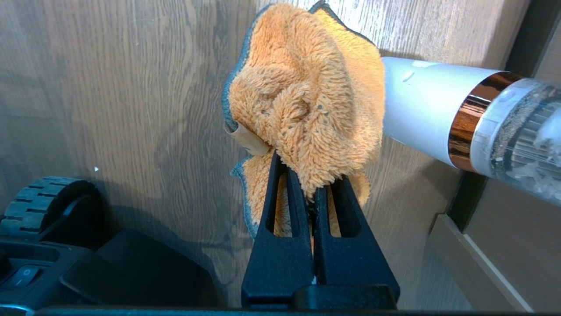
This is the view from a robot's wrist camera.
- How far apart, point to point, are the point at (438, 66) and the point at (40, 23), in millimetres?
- around 484 millimeters
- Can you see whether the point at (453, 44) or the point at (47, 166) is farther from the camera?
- the point at (47, 166)
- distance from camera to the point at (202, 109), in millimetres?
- around 415 millimeters
